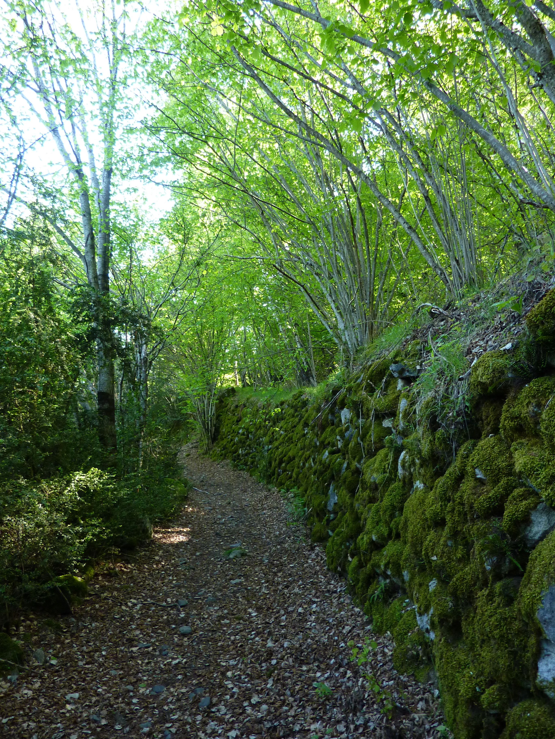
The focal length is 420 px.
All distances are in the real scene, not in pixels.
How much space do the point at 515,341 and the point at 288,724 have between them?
115 inches

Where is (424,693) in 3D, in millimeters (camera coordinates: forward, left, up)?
(2578, -903, -1993)

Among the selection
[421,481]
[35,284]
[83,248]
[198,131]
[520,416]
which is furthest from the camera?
[83,248]

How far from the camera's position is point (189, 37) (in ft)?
19.2

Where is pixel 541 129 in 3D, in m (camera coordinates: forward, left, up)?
(5.50, -3.46, 3.15)

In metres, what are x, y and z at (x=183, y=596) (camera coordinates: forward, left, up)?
(4.77, 1.07, -2.58)

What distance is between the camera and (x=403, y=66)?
125 inches

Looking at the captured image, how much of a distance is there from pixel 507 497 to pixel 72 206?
7974 millimetres

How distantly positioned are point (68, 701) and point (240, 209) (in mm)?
6656

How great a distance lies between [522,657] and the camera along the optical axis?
195cm

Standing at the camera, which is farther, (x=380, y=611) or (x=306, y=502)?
(x=306, y=502)

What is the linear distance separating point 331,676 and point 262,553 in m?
2.84

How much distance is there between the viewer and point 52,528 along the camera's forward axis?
12.7 ft

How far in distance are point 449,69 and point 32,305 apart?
4692 millimetres

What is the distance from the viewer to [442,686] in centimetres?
239

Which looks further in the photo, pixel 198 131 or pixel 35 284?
pixel 198 131

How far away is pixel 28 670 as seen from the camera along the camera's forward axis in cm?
317

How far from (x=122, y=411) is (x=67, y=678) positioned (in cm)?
414

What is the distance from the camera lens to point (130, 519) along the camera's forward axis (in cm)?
555

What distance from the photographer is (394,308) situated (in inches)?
283

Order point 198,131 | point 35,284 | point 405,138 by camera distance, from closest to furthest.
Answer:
point 405,138, point 35,284, point 198,131

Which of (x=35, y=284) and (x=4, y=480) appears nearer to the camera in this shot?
(x=4, y=480)

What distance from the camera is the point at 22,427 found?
14.0 feet
